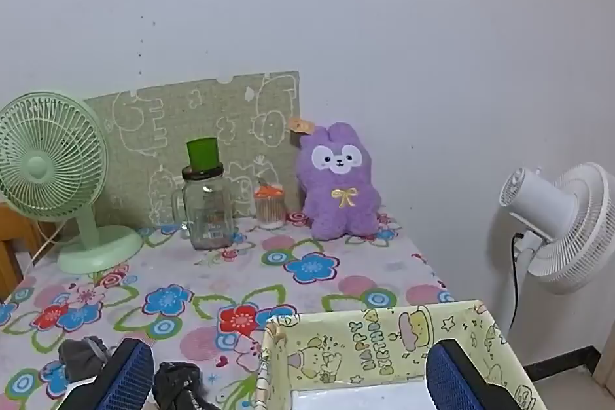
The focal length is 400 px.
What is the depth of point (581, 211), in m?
0.642
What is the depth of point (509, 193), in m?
0.721
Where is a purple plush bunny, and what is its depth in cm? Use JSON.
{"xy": [333, 167], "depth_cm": 69.1}
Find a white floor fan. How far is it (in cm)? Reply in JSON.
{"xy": [573, 217], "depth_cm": 65.8}
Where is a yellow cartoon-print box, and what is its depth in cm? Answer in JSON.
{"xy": [377, 344], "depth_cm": 34.4}
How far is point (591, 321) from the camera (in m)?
1.069
